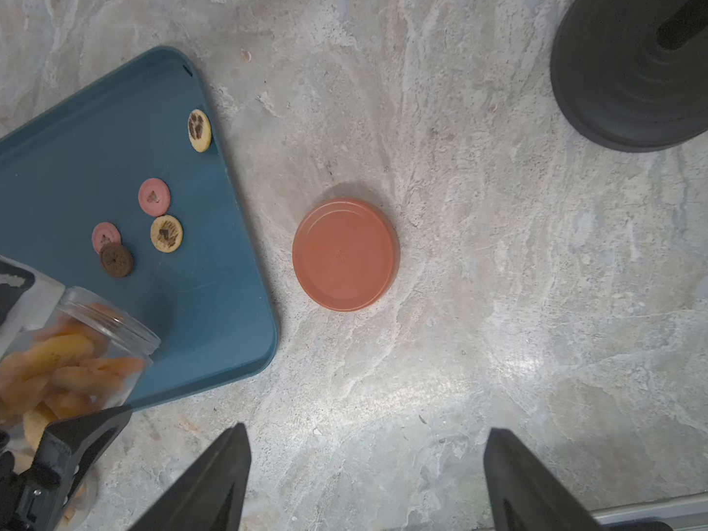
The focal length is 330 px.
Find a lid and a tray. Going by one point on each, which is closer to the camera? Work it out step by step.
Lid: pixel (346, 245), depth ≈ 25.4 cm
Tray: pixel (24, 200), depth ≈ 32.7 cm
Comparison: 25.4 < 32.7
Closer to the camera: lid
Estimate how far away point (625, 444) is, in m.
0.24
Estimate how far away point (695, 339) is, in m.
0.22
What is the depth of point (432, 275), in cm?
25.6
